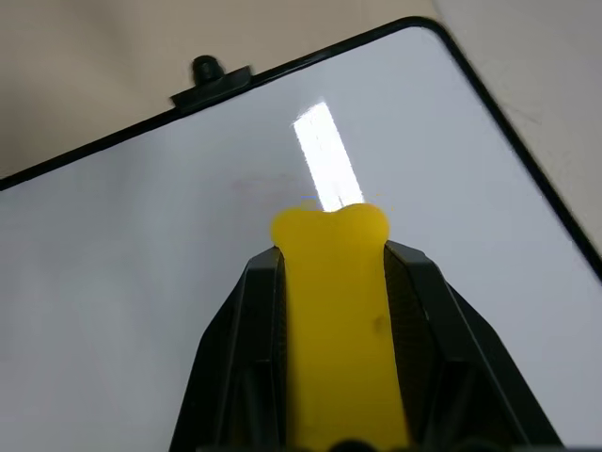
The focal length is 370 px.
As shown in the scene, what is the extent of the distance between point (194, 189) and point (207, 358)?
73 mm

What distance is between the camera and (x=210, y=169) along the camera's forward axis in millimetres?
127

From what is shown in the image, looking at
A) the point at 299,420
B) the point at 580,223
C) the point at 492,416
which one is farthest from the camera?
the point at 580,223

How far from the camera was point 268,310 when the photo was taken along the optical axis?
70 mm

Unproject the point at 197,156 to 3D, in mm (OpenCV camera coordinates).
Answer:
(-34, -24, 129)

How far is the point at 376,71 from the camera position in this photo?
5.23 inches

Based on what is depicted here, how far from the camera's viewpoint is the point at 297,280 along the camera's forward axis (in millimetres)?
93

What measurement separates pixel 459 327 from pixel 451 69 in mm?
103

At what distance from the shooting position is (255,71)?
0.470 feet

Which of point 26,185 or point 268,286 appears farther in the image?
point 26,185

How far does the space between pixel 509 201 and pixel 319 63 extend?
8.1 cm

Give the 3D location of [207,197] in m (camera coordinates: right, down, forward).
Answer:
(-0.030, -0.009, 0.124)

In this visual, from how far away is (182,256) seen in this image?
120mm

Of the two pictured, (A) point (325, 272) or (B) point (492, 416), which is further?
(A) point (325, 272)

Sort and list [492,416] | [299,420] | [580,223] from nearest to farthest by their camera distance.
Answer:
[492,416] → [299,420] → [580,223]

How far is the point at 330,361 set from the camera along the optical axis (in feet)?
0.275

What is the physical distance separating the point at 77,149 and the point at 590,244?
0.578ft

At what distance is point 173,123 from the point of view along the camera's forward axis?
0.444 feet

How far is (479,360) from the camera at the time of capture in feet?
0.201

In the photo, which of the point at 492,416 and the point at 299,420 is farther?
the point at 299,420

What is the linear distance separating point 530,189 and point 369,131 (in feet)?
0.180

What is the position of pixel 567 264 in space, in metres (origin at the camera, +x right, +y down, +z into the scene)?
(0.082, 0.012, 0.111)

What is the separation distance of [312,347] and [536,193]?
0.289 ft
